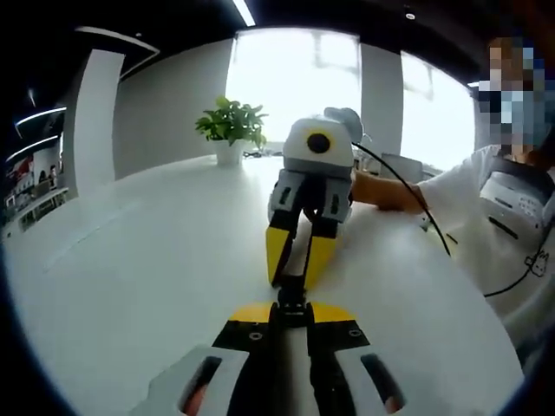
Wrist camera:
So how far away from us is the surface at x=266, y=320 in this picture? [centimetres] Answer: 8.6 centimetres
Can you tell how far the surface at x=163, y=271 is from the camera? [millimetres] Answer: 150 millimetres
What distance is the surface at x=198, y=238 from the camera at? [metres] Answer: 0.216 metres
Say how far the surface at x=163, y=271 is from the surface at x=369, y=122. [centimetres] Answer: 236.3 centimetres
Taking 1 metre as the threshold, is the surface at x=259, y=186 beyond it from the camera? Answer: no
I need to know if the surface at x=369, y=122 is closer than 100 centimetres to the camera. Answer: no
